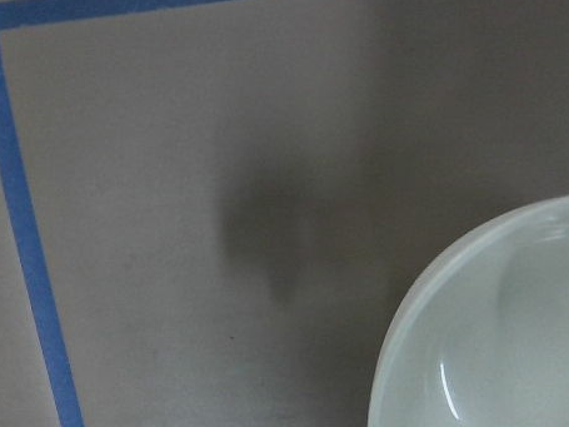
camera range to the point at [303, 284] (centimeters) ... 23.6
spatial distance the point at [203, 237] to the point at [303, 284] (centimeters) ... 4.5
distance between the point at [49, 104] and the point at [363, 288] (centimeters) ... 14.1
est. distance the point at [309, 129] to the point at [397, 286] (centimeters) ... 7.2
distance from camera to the point at [397, 286] (centimeters) ... 23.5
the point at [49, 104] distance from viewpoint (centimeters) ... 22.8
the point at [203, 237] distance from lens (centimeters) ... 23.4
